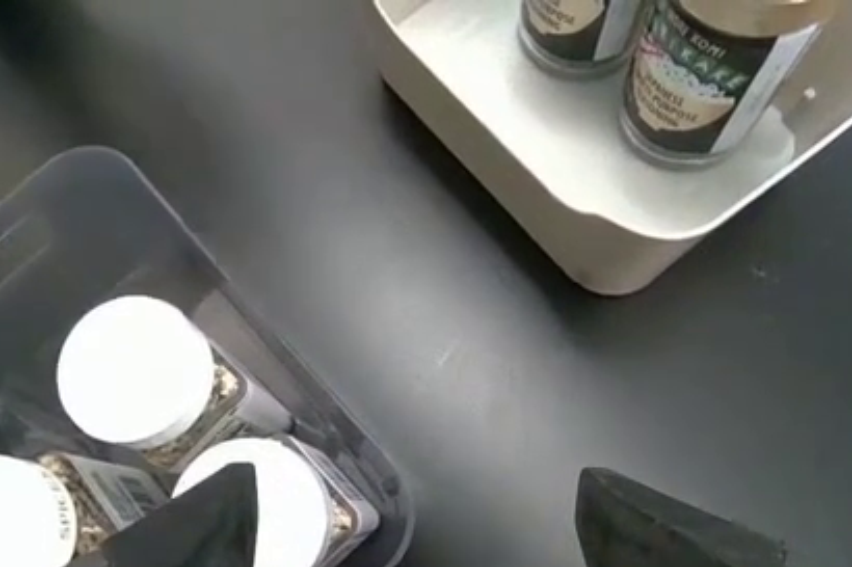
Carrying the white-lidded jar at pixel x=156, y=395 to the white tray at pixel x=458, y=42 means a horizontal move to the right in the frame.
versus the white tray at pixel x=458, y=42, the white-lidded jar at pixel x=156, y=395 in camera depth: closer
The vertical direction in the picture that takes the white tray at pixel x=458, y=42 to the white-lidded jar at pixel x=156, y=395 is down.
